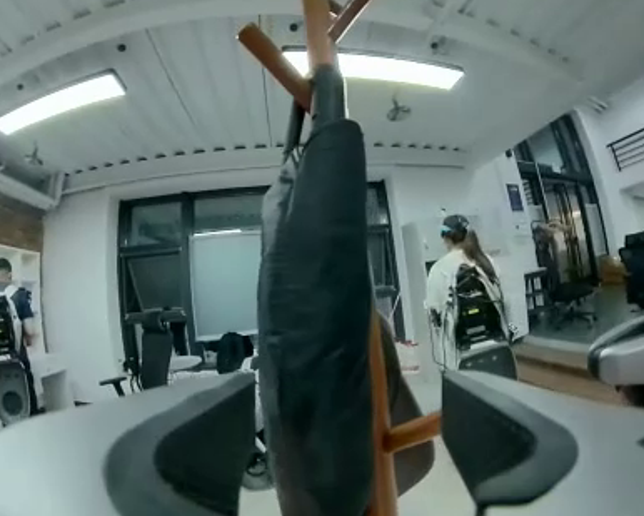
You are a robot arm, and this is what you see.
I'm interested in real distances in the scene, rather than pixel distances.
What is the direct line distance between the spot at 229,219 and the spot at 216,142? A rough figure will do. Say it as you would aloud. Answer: ninety-three centimetres
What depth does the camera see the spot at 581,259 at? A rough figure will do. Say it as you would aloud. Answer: three hundred fifty-seven centimetres
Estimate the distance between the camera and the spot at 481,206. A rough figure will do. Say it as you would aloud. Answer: three hundred centimetres
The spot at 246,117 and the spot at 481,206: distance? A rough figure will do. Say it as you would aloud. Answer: three hundred seven centimetres
